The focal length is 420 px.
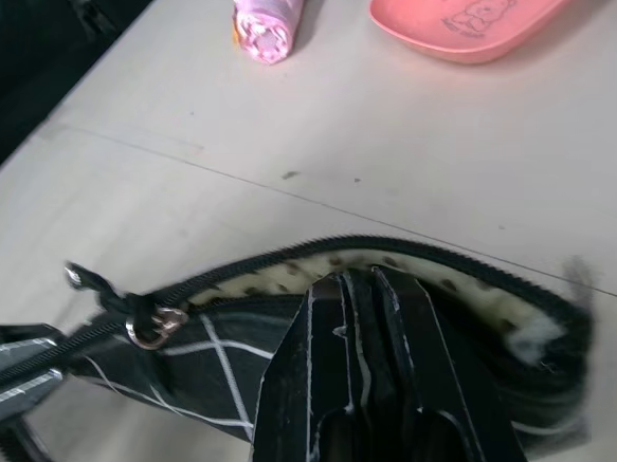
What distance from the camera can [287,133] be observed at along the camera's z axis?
33.9 cm

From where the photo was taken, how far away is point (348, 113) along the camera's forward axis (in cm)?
32.1

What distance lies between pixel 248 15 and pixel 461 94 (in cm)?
20.6

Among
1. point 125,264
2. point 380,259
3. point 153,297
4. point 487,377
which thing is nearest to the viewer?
point 487,377

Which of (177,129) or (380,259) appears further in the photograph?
(177,129)

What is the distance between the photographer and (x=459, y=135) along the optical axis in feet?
0.869

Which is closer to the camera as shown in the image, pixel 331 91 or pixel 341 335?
pixel 341 335

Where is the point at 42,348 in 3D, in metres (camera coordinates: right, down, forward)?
(-0.094, 0.042, 0.147)

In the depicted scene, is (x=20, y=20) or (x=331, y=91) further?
(x=20, y=20)

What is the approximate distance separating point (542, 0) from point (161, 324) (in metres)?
0.314

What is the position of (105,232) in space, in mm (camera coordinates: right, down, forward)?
(-180, 1, 370)

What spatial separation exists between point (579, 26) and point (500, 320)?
0.277 meters

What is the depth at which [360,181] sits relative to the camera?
280 millimetres

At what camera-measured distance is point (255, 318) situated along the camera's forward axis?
0.373 ft

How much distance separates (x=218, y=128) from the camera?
384 mm

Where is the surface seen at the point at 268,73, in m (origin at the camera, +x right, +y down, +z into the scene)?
(-0.038, -0.149, 0.396)

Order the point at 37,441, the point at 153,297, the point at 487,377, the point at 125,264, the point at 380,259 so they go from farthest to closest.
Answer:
1. the point at 125,264
2. the point at 37,441
3. the point at 153,297
4. the point at 380,259
5. the point at 487,377

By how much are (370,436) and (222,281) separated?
2.70 inches

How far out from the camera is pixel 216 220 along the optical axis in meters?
0.318

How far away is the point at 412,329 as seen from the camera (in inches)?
2.69

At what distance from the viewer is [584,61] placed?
253 mm

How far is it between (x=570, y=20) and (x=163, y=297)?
12.09 inches
